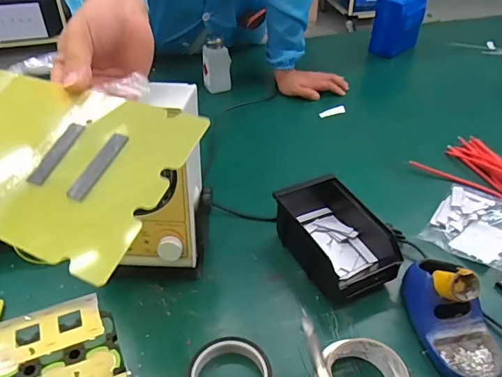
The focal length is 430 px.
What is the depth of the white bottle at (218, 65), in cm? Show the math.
Edge pixels: (214, 36), (216, 93)
True size: about 13.1 cm
Size in the image = sqrt((216 - 214)^2 + (93 - 36)^2) = 57 px
Distance = focal length * true size / size in the image = 430 * 13.1 / 57 = 98.8 cm
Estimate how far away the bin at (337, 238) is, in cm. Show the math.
Edge pixels: (295, 184), (376, 287)
True size: about 18.6 cm
Size in the image = sqrt((376 - 295)^2 + (287 - 184)^2) = 131 px
Distance = focal length * true size / size in the image = 430 * 18.6 / 131 = 61.1 cm
